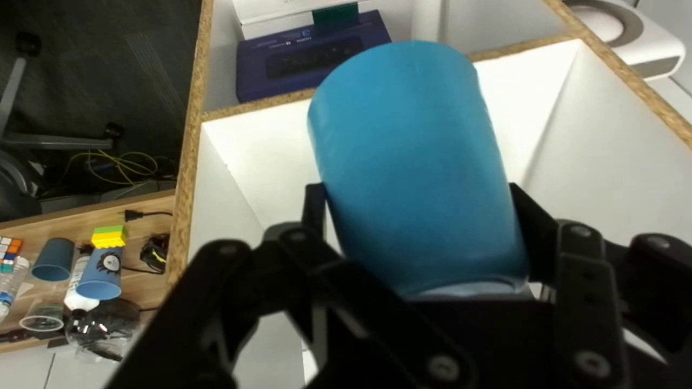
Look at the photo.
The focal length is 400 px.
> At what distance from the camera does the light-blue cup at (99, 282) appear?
Somewhere near 77.4 centimeters.
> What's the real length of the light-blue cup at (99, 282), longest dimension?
Approximately 10.4 centimeters.
